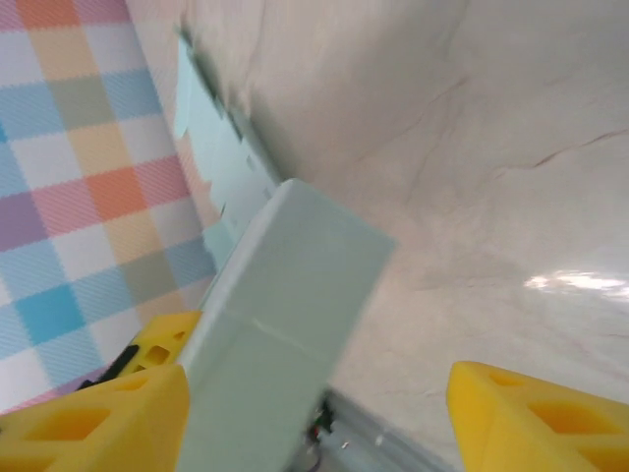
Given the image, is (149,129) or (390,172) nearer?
(390,172)

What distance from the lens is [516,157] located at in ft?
0.581

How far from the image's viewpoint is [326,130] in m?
0.295

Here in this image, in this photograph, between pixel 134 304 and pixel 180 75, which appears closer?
pixel 180 75

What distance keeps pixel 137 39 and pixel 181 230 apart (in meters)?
0.382

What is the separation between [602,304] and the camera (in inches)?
6.54

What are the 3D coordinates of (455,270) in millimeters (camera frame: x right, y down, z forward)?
(88, 20, 233)

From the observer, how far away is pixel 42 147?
67.5 cm

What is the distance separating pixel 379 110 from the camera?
241 mm

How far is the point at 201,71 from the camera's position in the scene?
47.1 centimetres

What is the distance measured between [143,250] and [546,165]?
29.04 inches

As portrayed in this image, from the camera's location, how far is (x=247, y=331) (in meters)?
0.114

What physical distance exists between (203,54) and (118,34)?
0.411 metres

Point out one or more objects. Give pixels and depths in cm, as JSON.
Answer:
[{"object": "flat pale blue paper sheet", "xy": [211, 138], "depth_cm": 52.1}]

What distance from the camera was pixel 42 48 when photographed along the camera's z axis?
0.673 metres

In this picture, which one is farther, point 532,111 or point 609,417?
point 532,111

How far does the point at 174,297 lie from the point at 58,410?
76.5 cm

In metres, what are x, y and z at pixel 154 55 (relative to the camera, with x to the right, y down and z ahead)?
(-0.253, -0.297, 0.626)
